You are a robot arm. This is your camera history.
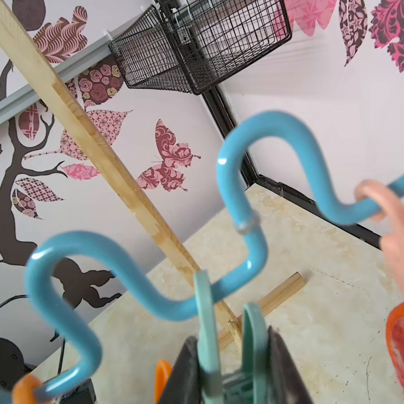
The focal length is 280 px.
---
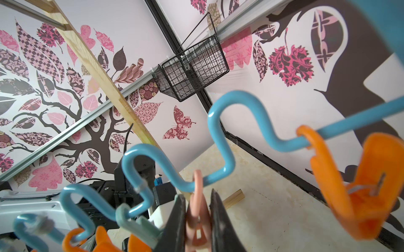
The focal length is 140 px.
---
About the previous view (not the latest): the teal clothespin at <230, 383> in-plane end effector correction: 0.1 centimeters to the left; 0.1 centimeters down.
